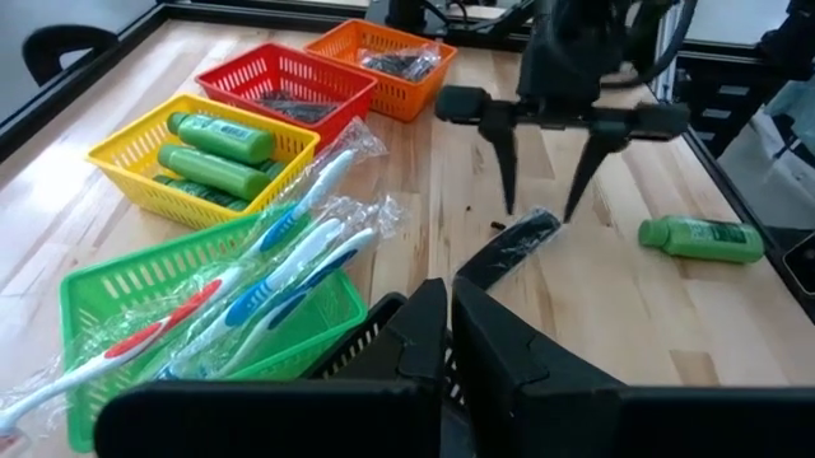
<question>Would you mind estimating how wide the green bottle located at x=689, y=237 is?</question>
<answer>34 millimeters</answer>
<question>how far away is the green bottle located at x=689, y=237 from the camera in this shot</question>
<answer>365 millimeters</answer>
